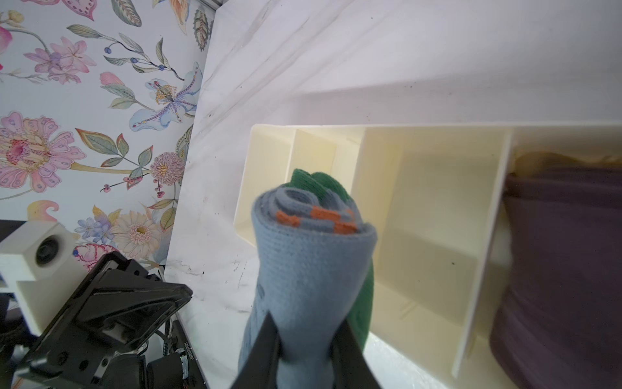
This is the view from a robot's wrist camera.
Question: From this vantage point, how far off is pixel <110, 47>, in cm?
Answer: 50.0 cm, roughly.

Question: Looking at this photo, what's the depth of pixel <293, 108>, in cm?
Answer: Approximately 30.9 cm.

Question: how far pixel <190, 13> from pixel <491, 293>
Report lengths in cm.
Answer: I'd say 79.0 cm.

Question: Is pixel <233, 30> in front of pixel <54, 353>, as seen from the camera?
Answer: no

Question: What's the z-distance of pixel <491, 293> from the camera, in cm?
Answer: It's roughly 14.0 cm from the lens.

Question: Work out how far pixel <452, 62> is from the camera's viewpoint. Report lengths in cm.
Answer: About 17.6 cm.

